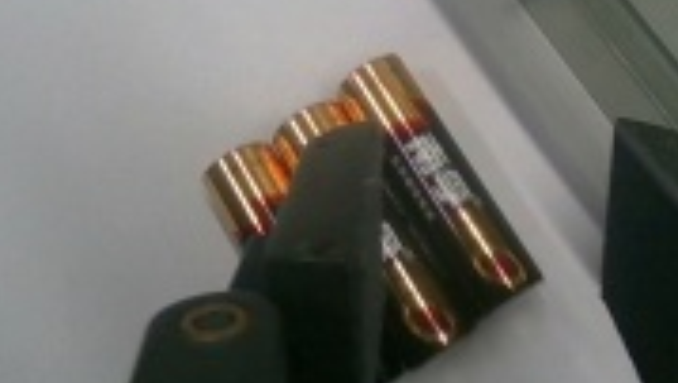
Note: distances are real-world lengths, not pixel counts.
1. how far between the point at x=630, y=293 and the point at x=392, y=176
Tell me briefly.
About 5.9 centimeters, straight-line.
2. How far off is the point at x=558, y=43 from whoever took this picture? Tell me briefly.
Roughly 14.6 centimeters from the viewpoint.
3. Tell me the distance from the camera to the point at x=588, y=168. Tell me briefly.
Looks like 15.1 centimeters.
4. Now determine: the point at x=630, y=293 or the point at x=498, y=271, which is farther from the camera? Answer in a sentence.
The more distant is the point at x=498, y=271.
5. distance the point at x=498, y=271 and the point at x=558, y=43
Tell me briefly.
~4.4 centimeters
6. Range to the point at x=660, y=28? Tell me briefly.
15.2 centimeters.
